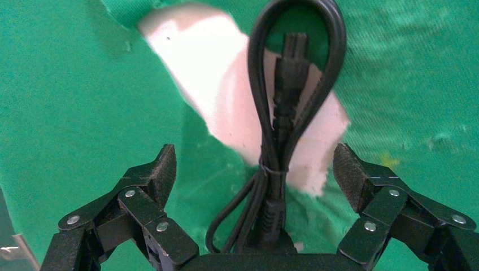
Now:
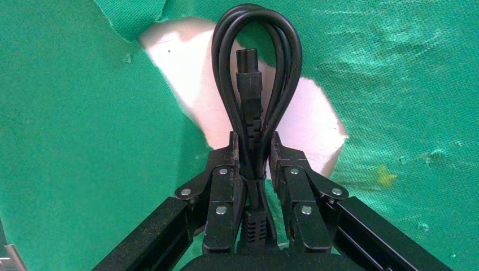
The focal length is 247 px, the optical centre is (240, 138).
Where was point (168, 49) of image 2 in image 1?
[167, 37]
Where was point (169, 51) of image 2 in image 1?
[169, 38]
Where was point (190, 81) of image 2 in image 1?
[191, 68]
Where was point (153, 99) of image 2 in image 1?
[154, 87]
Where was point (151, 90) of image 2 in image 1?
[151, 78]
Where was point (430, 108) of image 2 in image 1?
[434, 92]
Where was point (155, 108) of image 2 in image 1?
[155, 96]
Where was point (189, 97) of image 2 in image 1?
[190, 84]
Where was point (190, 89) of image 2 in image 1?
[191, 76]
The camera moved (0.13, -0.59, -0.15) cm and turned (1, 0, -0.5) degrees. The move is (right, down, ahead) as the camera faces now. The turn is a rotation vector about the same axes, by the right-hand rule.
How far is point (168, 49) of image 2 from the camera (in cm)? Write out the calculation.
In image 1: (167, 37)
Lens distortion: small
Without the rotation = (167, 37) rotated by (-1, 0, 0.5) degrees = (168, 41)
Disparity in y = 41 − 49 = -8 px, too small to triangulate
Depth by eye ≈ 17.2 cm
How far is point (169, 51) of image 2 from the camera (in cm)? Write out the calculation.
In image 1: (169, 38)
Lens distortion: small
Without the rotation = (169, 38) rotated by (-1, 0, 0.5) degrees = (170, 42)
Disparity in y = 42 − 51 = -9 px, too small to triangulate
Depth by eye ≈ 17.2 cm
